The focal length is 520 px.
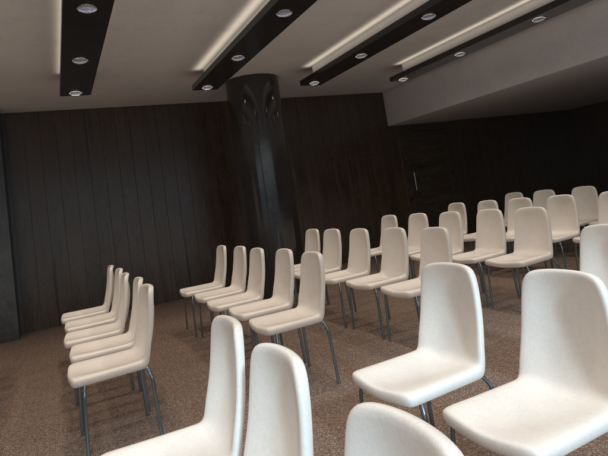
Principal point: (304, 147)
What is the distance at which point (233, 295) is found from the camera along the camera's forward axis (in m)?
5.07

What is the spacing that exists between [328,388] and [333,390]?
7cm

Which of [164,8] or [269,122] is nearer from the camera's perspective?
[164,8]

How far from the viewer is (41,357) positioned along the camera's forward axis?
18.8 ft

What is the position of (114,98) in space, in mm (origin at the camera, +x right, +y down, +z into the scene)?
(-2786, -727, 7665)

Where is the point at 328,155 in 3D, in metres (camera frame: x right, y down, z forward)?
(0.46, 0.14, 9.78)

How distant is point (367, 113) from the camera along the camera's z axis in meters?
10.3

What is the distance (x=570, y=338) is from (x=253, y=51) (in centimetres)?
427

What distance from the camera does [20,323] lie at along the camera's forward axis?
730 cm

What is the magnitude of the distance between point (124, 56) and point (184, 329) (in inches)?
126

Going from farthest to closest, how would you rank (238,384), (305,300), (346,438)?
1. (305,300)
2. (238,384)
3. (346,438)

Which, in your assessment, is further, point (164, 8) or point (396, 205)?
point (396, 205)

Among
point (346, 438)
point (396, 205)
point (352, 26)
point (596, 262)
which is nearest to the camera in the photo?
point (346, 438)

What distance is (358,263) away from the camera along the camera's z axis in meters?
5.54

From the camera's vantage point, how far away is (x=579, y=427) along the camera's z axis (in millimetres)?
1650

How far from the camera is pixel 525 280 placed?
6.97ft

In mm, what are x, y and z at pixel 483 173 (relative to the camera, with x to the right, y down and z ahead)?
(3902, 567, 11342)

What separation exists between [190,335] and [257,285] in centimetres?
131

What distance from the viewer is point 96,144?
8055 millimetres

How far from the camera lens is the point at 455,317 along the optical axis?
2504 millimetres

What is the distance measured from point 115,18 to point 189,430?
3.71m

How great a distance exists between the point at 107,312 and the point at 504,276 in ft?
15.0

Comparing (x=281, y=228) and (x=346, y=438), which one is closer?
(x=346, y=438)
